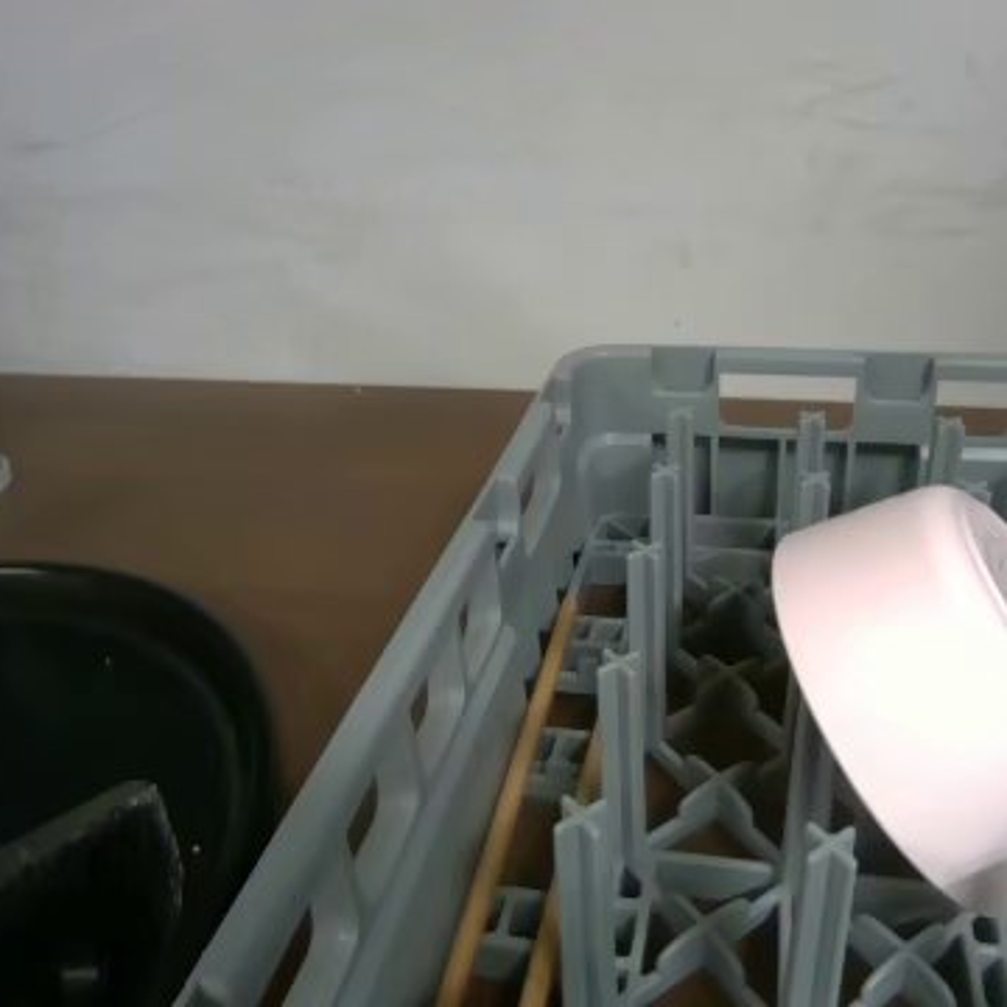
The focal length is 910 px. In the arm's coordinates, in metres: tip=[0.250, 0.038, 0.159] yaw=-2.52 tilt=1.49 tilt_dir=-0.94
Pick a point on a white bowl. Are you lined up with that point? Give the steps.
White bowl: at (952, 669)
Going straight down, the gripper lands: below the image
Offset right in the image: about 0.079 m
Offset up in the image: about 0.101 m
Image right, in the arm's axes = (cos(yaw), sin(yaw)) = (cos(-2.52), sin(-2.52)) = (-0.813, -0.582)
Image up, in the arm's axes = (-sin(yaw), cos(yaw)) = (0.582, -0.813)
Move = offset right * image right + offset up * image up = 0.079 * (-0.813, -0.582) + 0.101 * (0.582, -0.813) = (-0.005, -0.128) m
New position = tip + move = (0.250, 0.038) + (-0.005, -0.128) = (0.245, -0.090) m
Length of the move = sqrt((-0.005)^2 + (-0.128)^2) = 0.128 m
Lined up (within 0.02 m)? 0.128 >= 0.02, so no
